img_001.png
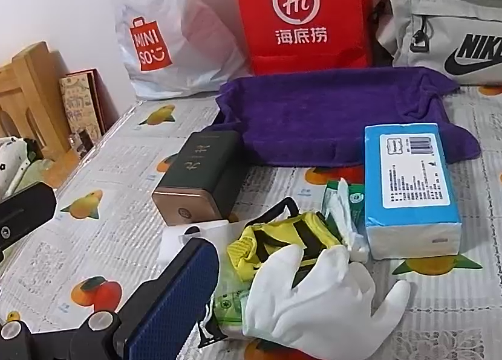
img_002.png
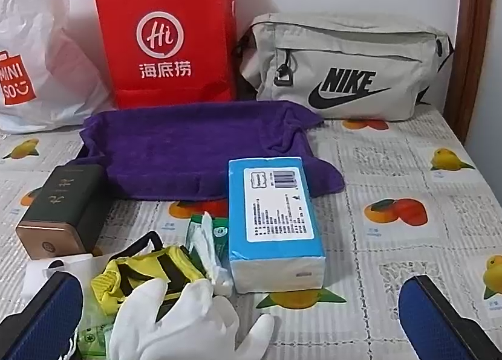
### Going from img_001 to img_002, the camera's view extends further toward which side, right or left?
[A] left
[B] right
[B]

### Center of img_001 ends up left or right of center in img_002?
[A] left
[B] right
[A]

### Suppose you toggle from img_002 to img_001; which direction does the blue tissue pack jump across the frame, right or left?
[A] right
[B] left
[A]

